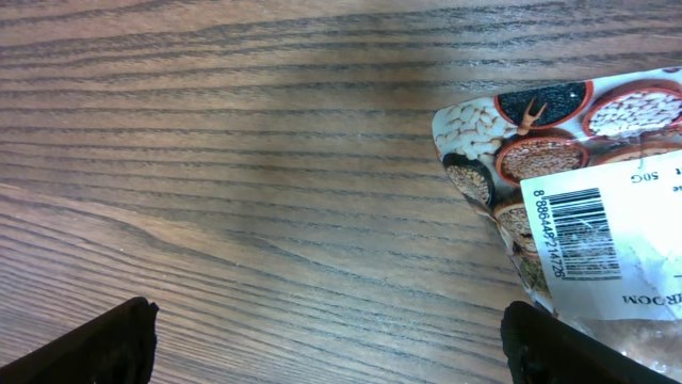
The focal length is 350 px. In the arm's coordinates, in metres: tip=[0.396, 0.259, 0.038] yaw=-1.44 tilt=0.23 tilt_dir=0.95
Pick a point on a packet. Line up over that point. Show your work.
Packet: pixel (559, 154)
Going straight down, the gripper lands at: (356, 249)
Gap right in the picture ≈ 0.057 m
Gap up in the picture ≈ 0.044 m
Picture right, in the arm's axes = (cos(yaw), sin(yaw)) = (cos(-1.44), sin(-1.44)) = (0.130, -0.991)
Picture up, in the arm's axes = (-sin(yaw), cos(yaw)) = (0.991, 0.130)
Move = gap right · picture right + gap up · picture up = 0.057 · (0.130, -0.991) + 0.044 · (0.991, 0.130) = (0.051, -0.051) m
Goal = tip + move = (0.396, 0.259) + (0.051, -0.051) = (0.447, 0.208) m
Length of the move = √(0.051² + (-0.051)²) = 0.072 m
Already lined up (within 0.02 m)? 0.072 ≥ 0.02, so no
